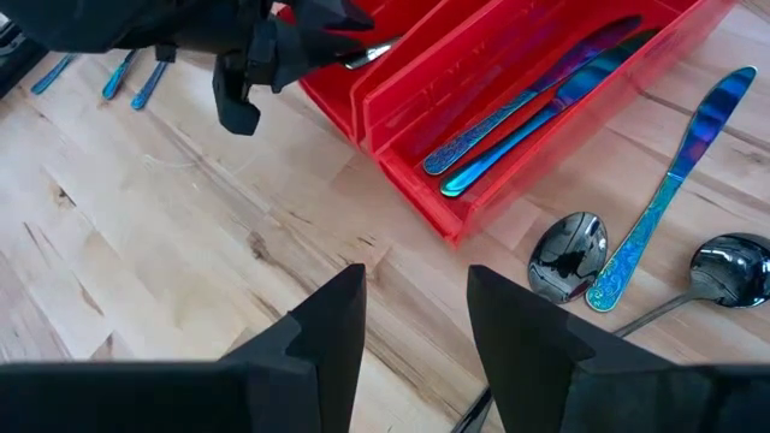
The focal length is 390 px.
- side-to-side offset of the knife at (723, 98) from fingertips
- Right 10 in.
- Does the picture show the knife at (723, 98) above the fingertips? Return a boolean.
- True.
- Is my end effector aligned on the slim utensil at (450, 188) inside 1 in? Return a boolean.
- False
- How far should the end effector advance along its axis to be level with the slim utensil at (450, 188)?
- 8 in.
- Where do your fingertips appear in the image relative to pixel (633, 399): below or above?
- Above.
